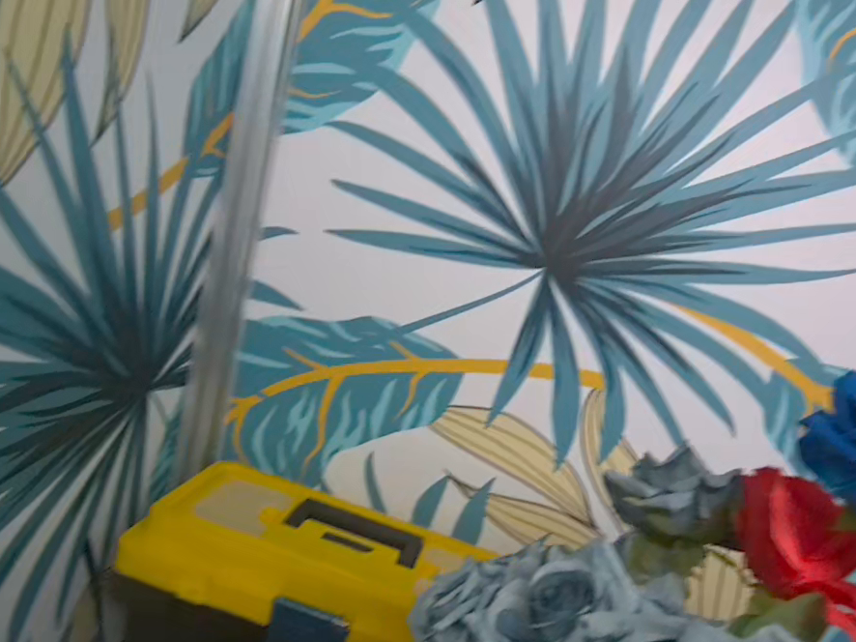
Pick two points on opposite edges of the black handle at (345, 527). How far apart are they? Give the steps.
Real size ≈ 13.1 cm
Endpoints: (293, 509), (419, 553)
Size in the image = √((419 − 293)² + (553 − 509)²) = 133 px
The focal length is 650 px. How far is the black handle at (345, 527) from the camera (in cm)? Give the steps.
Depth = focal length × real size / size in the image = 650 × 13.1 / 133 = 64.0 cm
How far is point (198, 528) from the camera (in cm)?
55.7
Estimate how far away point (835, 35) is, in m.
0.571
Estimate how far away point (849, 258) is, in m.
0.611
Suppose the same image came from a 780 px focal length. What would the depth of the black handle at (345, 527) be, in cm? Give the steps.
Depth = focal length × real size / size in the image = 780 × 13.1 / 133 = 76.8 cm
